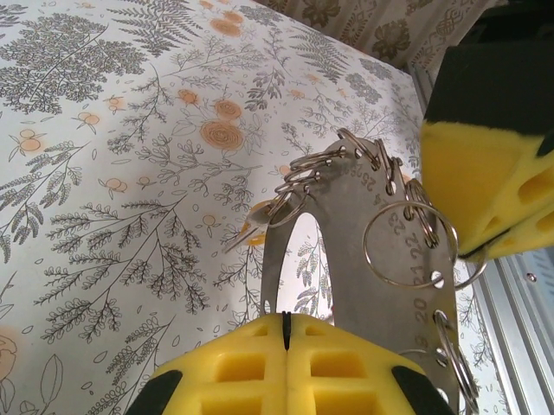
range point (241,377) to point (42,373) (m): 0.136
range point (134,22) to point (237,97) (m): 0.147
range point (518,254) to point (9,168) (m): 0.459
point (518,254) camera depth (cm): 35.9
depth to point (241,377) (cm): 7.3
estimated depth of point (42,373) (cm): 15.5
